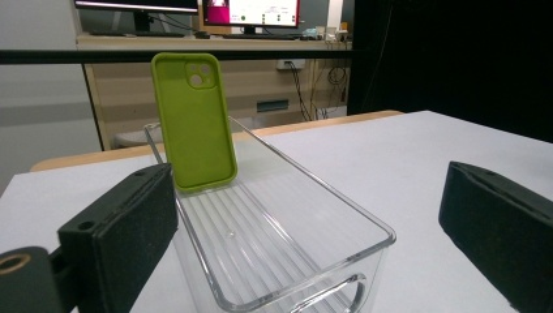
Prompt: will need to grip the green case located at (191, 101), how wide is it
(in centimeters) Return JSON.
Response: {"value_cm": 7.4}

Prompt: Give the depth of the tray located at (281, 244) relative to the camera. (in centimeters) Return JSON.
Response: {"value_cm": 24.7}

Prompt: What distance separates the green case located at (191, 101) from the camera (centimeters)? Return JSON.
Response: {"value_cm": 32.4}

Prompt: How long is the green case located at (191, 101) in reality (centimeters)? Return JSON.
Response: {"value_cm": 15.3}

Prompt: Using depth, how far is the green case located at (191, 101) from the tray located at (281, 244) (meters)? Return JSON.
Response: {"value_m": 0.190}

